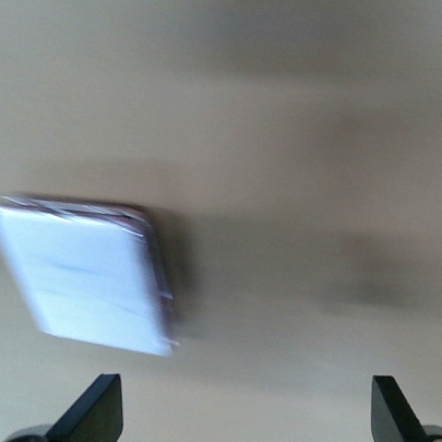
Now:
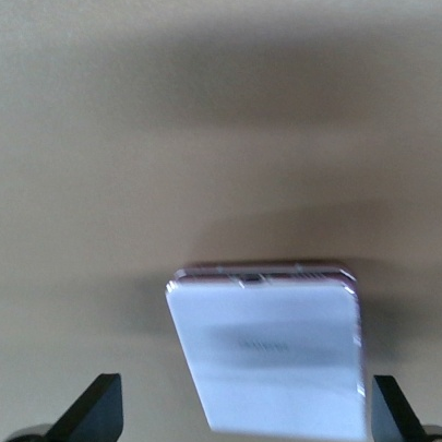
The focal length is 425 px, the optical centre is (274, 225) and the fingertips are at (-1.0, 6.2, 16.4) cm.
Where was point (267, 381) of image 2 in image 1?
[84, 299]
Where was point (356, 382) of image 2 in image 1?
[148, 306]
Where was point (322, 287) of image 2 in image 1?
[112, 225]
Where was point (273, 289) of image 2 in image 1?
[75, 224]
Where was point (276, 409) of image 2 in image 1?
[95, 324]
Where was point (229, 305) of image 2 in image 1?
[40, 232]
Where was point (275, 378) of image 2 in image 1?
[89, 297]
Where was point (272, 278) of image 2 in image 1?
[73, 215]
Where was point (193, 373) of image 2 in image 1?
[20, 285]
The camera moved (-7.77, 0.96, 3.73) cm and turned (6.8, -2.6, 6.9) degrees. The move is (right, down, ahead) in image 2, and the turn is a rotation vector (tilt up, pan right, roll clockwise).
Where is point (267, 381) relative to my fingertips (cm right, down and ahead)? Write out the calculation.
In image 1: (84, 299)
Lens distortion: small
With the camera's turn undone = (84, 299) rotated by (-6.8, 2.6, -6.9) degrees = (115, 372)
Parallax in x = 115 − 267 = -152 px
Pixels from centre = 115 − 274 = -159 px
Depth = (focal length × move right − pixels from centre × move ahead) / parallax = (425 × (-7.77) − (-159) × 3.73) / (-152) = (-3302.25 − (-593.07)) / (-152) = -2709.18 / (-152) = 17.8 cm
Right of the camera = (x − centre x) × depth / focal length = (267 − 274) × 17.8 / 425 = -0.3 cm
Down from the camera = (y − centre y) × depth / focal length = (381 − 225) × 17.8 / 425 = 6.5 cm
Offset = (right, down, depth) − fingertips = (-0.3, 6.5, 17.8) − (-1.0, 6.2, 16.4) = (0.7, 0.3, 1.4) cm
Would the fingertips close on that exact spot? maybe
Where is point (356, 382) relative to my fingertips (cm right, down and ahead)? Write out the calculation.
In image 1: (148, 306)
Lens distortion: small
With the camera's turn undone = (148, 306) rotated by (-6.8, 2.6, -6.9) degrees = (179, 372)
Parallax in x = 179 − 356 = -177 px
Pixels from centre = 179 − 274 = -95 px
Depth = (focal length × move right − pixels from centre × move ahead) / parallax = (425 × (-7.77) − (-95) × 3.73) / (-177) = (-3302.25 − (-354.35)) / (-177) = -2947.9 / (-177) = 16.7 cm
Right of the camera = (x − centre x) × depth / focal length = (356 − 274) × 16.7 / 425 = 3.2 cm
Down from the camera = (y − centre y) × depth / focal length = (382 − 225) × 16.7 / 425 = 6.2 cm
Offset = (right, down, depth) − fingertips = (3.2, 6.2, 16.7) − (-1.0, 6.2, 16.4) = (4.2, 0.0, 0.3) cm
Would the fingertips close on that exact spot? maybe
